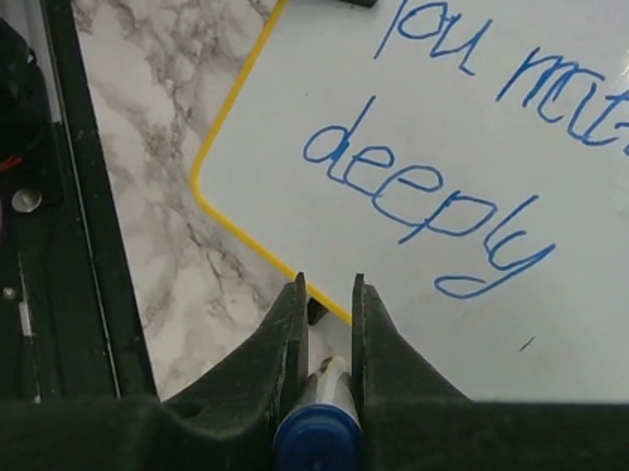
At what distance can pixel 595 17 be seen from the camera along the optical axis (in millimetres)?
297

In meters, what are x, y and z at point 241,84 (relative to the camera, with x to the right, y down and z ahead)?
(-0.047, -0.100, 0.390)

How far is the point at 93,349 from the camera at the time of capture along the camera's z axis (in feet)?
1.83

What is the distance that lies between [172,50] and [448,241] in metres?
0.52

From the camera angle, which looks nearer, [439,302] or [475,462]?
[475,462]

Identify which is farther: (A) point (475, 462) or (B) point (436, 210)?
(B) point (436, 210)

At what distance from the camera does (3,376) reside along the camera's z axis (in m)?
0.55

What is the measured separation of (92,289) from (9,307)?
0.08 meters

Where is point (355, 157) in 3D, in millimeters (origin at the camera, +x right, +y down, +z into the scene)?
(26, -48, 359)

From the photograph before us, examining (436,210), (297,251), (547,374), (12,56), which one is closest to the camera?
(547,374)

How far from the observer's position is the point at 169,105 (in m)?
0.68

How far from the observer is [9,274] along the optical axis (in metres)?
0.59

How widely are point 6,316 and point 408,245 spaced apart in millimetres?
418

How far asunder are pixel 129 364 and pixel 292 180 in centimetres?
27.6

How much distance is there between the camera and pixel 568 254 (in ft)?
1.00

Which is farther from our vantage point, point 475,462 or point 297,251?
point 297,251

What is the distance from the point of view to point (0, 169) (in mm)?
638

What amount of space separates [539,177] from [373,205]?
0.320ft

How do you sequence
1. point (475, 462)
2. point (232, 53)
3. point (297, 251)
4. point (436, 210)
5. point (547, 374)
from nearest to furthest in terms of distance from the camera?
point (475, 462) → point (547, 374) → point (436, 210) → point (297, 251) → point (232, 53)

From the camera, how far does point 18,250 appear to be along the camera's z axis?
60.4cm

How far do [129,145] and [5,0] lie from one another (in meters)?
0.30

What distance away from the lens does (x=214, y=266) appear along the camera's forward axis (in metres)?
0.59

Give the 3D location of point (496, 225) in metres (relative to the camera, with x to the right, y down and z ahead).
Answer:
(0.102, -0.006, 0.321)
